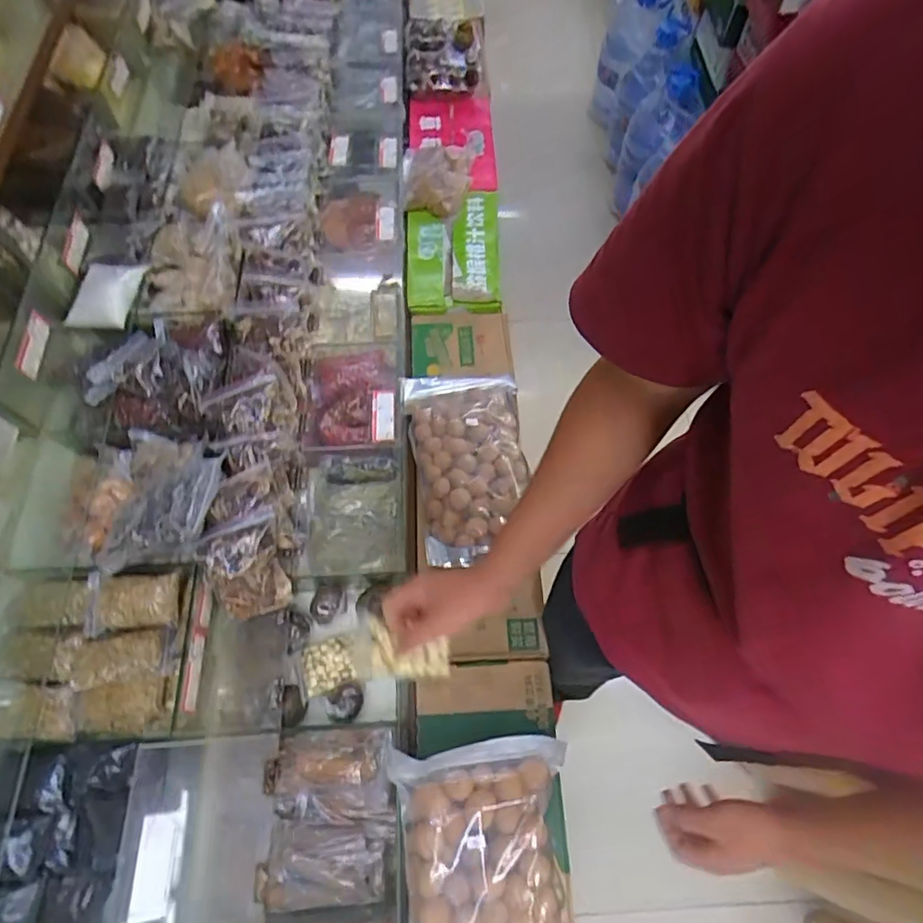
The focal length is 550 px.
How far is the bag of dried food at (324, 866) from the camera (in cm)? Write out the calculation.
Opposite edges: (256, 874), (386, 873)
Physical span ~ 16.2 cm
Span in the image = sqrt((386 - 256)**2 + (874 - 873)**2) = 130 px
Distance = focal length * physical span / span in the image = 550 * 16.2 / 130 = 68.5 cm
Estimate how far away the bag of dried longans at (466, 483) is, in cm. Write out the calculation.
Opposite edges: (439, 377), (466, 568)
Physical span ~ 31.3 cm
Span in the image = sqrt((466 - 439)**2 + (568 - 377)**2) = 193 px
Distance = focal length * physical span / span in the image = 550 * 31.3 / 193 = 89.2 cm
